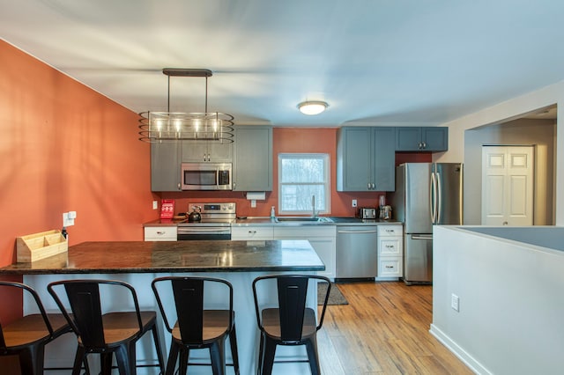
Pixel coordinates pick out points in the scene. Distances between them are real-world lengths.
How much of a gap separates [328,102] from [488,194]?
9.17 feet

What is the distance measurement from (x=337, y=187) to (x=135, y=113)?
3.10 m

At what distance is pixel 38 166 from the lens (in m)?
1.96

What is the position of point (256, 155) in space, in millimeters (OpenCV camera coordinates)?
(-392, -485, 3963)

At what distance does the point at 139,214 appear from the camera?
3535 mm

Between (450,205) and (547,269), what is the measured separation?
2.26m

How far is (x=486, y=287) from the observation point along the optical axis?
195cm

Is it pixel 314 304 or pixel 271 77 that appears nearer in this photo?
pixel 314 304

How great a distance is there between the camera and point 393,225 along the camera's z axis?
3783 mm

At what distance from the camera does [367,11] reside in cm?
145

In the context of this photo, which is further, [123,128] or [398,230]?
[398,230]

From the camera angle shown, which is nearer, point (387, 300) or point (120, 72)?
point (120, 72)

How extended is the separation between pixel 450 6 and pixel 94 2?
6.18ft

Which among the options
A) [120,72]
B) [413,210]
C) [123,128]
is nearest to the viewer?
[120,72]

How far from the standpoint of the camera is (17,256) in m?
1.75

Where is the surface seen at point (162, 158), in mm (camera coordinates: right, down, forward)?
(-1781, -427, 3924)

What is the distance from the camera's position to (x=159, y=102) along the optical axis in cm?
304

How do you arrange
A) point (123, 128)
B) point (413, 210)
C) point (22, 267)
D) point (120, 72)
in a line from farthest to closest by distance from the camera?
point (413, 210), point (123, 128), point (120, 72), point (22, 267)

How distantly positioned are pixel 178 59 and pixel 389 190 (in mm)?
3334

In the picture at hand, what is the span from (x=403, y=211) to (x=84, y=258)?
3.66 m

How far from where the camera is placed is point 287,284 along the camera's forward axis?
1.35m

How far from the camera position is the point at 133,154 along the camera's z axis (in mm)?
3385

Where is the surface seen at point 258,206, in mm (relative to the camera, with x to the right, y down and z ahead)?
(-381, 309, 4293)
